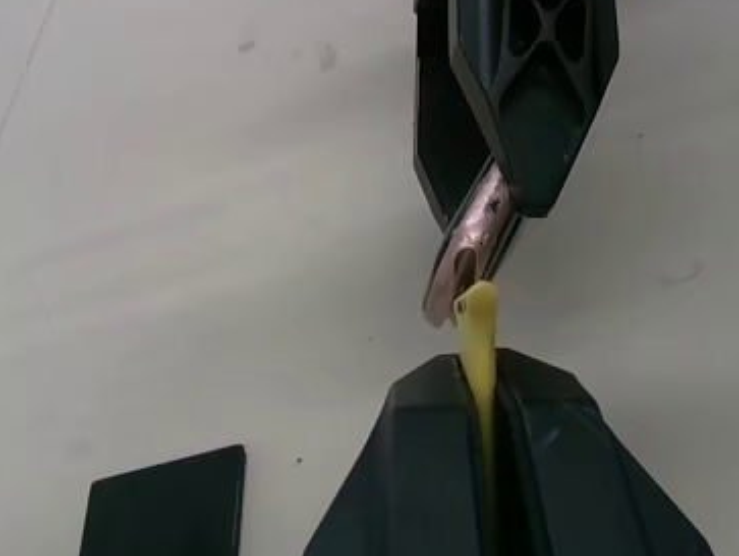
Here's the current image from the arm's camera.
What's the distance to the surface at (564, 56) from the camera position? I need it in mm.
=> Approx. 132 millimeters.
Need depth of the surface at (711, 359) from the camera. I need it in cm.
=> Approx. 19 centimeters.
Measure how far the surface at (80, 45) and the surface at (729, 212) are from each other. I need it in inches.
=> Approx. 14 inches.
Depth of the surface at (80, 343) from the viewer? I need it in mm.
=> Approx. 305 millimeters.
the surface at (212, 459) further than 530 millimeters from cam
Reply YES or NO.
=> NO.
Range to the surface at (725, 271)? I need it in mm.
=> Approx. 206 millimeters.
